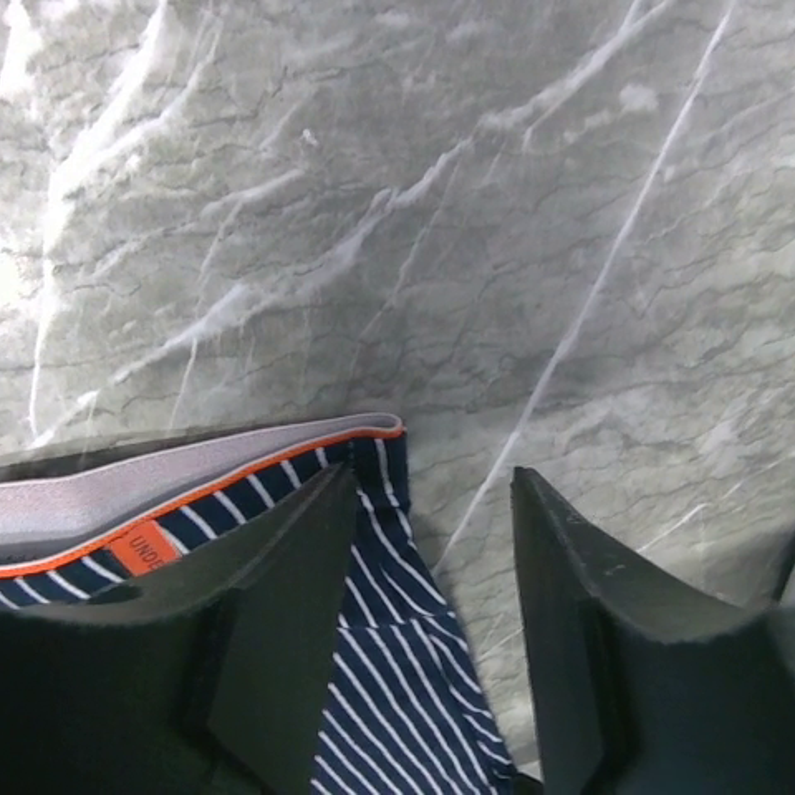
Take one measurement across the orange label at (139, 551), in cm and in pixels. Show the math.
Actual span ≈ 1.1 cm
Endpoints: (123, 563), (164, 535)
Span in pixels = √((164 − 123)² + (563 − 535)²) = 50 px
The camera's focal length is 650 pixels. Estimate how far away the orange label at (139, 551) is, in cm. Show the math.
Depth = focal length × actual span / span in pixels = 650 × 1.1 / 50 = 14.3 cm
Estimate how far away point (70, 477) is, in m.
0.13
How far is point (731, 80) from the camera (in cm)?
13.4
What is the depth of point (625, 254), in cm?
14.9
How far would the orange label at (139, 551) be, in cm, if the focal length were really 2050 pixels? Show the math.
Depth = focal length × actual span / span in pixels = 2050 × 1.1 / 50 = 45.1 cm
